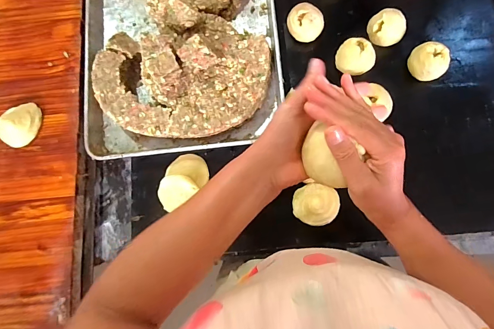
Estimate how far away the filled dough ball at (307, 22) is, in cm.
65.1
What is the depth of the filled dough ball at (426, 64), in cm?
63.1
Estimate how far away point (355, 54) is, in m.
0.609
